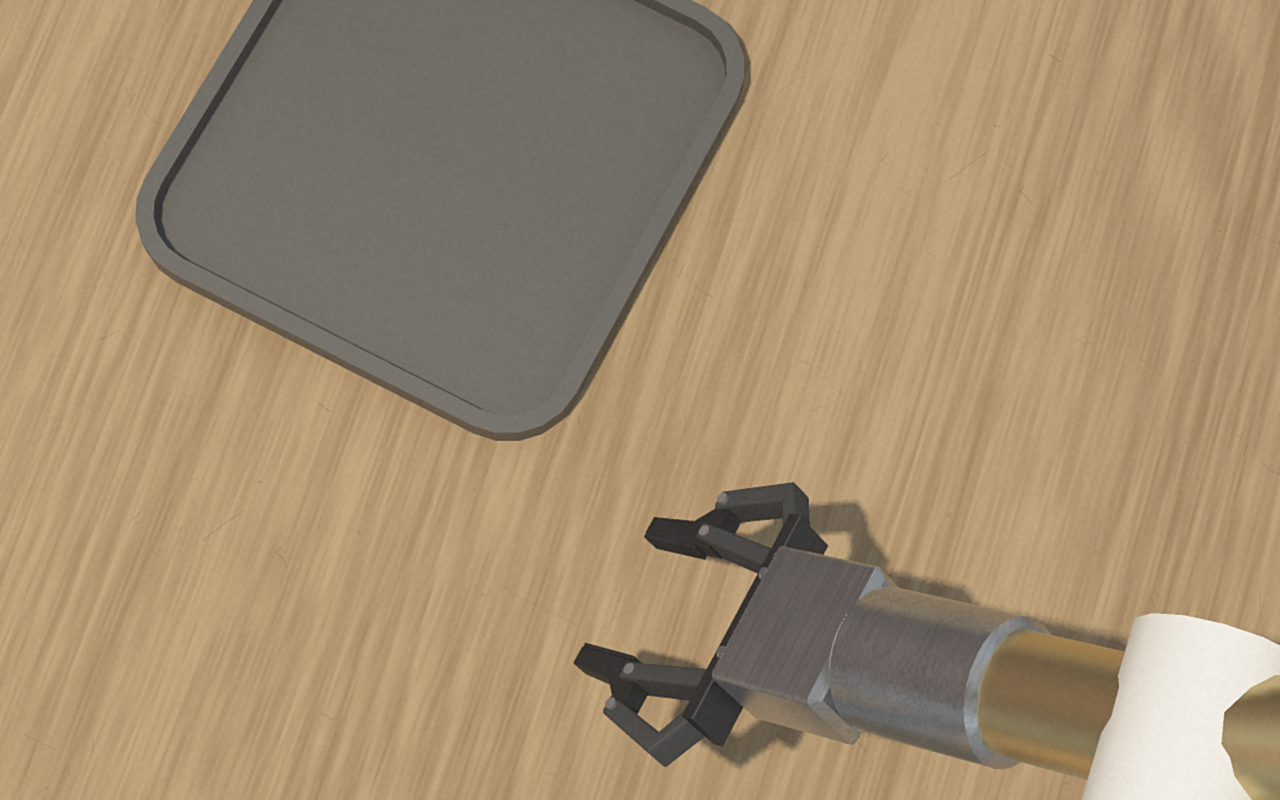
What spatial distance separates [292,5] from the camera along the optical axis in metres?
1.167

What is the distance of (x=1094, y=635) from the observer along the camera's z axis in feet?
3.605

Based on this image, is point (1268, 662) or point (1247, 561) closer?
point (1268, 662)

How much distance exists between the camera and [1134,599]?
110.3 centimetres

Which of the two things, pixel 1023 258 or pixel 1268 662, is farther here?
pixel 1023 258

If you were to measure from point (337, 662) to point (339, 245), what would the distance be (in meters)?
0.184

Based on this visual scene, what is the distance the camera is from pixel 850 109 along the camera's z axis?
116.2 centimetres

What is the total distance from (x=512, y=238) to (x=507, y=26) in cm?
10.1

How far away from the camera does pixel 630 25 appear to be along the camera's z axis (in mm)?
1167

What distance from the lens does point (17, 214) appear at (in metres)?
1.140

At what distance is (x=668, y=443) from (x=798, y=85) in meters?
0.176

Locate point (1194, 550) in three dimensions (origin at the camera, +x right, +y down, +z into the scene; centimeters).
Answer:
(23.7, 6.4, 111.0)

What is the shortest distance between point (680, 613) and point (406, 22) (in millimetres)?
295

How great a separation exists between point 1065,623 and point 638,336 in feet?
0.723

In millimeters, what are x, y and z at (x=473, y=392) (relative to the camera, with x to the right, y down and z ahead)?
(-72, -3, 1119)

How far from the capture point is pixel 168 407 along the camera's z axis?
1.118 metres

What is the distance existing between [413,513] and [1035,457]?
0.268 m

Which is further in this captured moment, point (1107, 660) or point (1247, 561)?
point (1247, 561)

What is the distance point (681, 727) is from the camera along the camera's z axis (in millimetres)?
950

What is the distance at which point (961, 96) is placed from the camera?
1.164 meters

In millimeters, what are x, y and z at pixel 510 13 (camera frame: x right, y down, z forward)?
(-58, -174, 1168)
